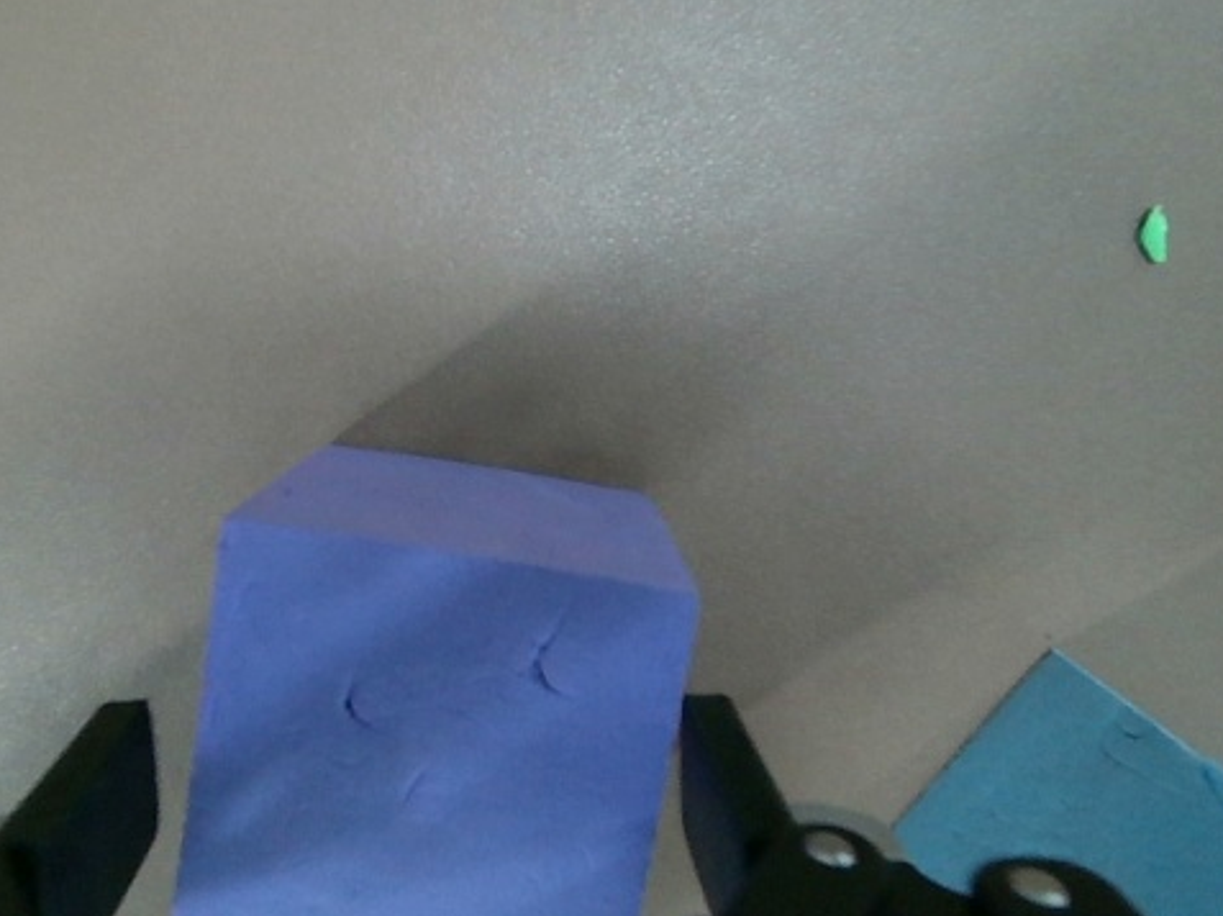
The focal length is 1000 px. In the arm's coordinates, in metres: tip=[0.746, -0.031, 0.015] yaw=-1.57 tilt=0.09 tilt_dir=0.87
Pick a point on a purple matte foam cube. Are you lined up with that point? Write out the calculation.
Purple matte foam cube: pixel (434, 729)
Where the gripper would land: (417, 724)
Gap right in the picture ≈ 0.008 m
Gap up in the picture ≈ 0.017 m
Picture right, in the arm's axes = (cos(yaw), sin(yaw)) = (cos(-1.57), sin(-1.57)) = (0.001, -1.000)
Picture up, in the arm's axes = (-sin(yaw), cos(yaw)) = (1.000, 0.001)
Move = gap right × picture right + gap up × picture up = 0.008 × (0.001, -1.000) + 0.017 × (1.000, 0.001) = (0.017, -0.008) m
Target = tip + move = (0.746, -0.031) + (0.017, -0.008) = (0.763, -0.039) m
Length of the move = √(0.017² + (-0.008)²) = 0.019 m
Lined up (within 0.02 m)? 0.019 < 0.02, so yes
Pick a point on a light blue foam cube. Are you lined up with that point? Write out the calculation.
Light blue foam cube: pixel (1119, 806)
Where the gripper would land: (417, 724)
Gap right in the picture ≈ 0.102 m
Gap up in the picture ≈ -0.002 m
Picture right, in the arm's axes = (cos(yaw), sin(yaw)) = (cos(-1.57), sin(-1.57)) = (0.001, -1.000)
Picture up, in the arm's axes = (-sin(yaw), cos(yaw)) = (1.000, 0.001)
Move = gap right × picture right + gap up × picture up = 0.102 × (0.001, -1.000) + (-0.002) × (1.000, 0.001) = (-0.002, -0.102) m
Target = tip + move = (0.746, -0.031) + (-0.002, -0.102) = (0.744, -0.133) m
Length of the move = √((-0.002)² + (-0.102)²) = 0.102 m
Lined up (within 0.02 m)? 0.102 ≥ 0.02, so no
